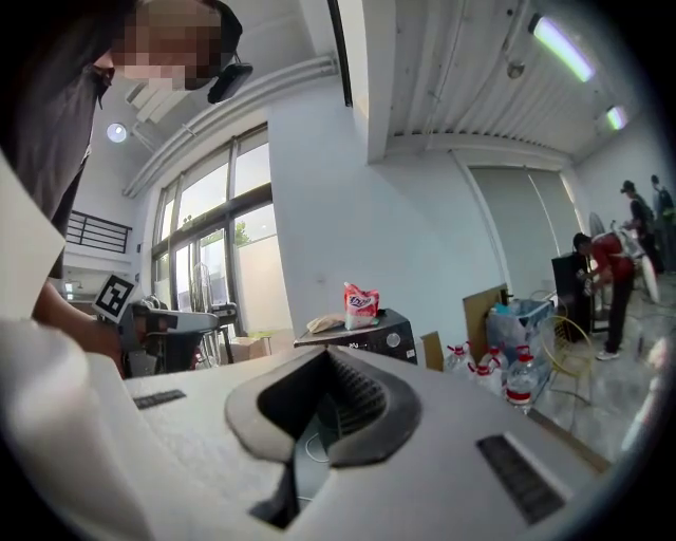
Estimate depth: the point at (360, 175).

Approx. 1.595 meters

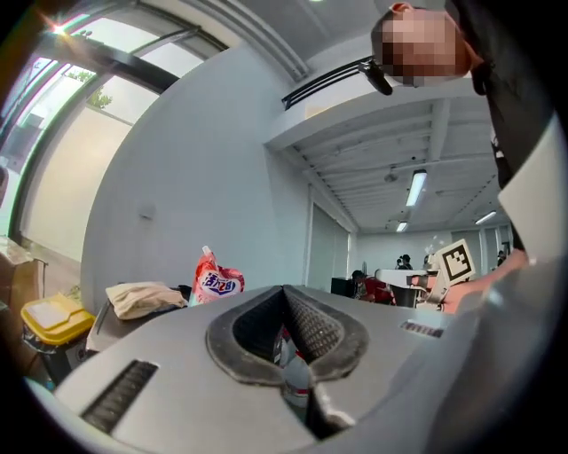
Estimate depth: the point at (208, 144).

Approx. 0.964 meters

